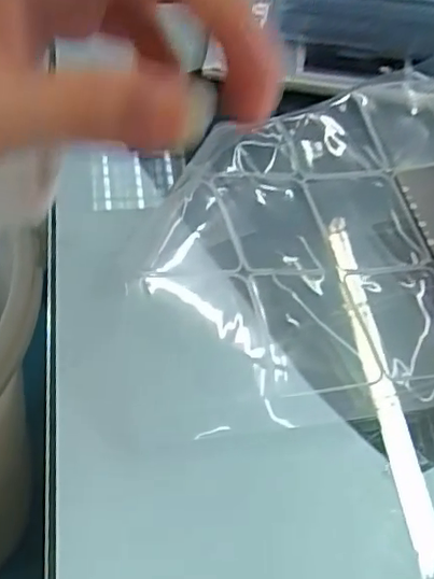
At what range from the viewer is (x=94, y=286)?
25.2 cm

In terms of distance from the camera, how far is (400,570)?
0.763 feet

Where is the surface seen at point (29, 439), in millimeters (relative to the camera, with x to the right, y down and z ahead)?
(-255, 203, 778)

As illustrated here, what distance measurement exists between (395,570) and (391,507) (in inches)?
1.04

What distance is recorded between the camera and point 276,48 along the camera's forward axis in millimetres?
444

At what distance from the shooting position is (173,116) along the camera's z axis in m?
0.18

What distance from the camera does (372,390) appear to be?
0.916ft

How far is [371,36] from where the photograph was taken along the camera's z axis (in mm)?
437

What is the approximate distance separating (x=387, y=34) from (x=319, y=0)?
4.6 cm

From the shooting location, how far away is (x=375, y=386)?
0.916ft

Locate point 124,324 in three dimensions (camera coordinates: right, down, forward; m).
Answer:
(-0.040, 0.016, 0.257)

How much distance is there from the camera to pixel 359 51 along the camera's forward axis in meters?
0.44

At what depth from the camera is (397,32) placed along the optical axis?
433 mm

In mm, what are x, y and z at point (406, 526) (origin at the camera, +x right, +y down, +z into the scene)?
(76, 97, 245)
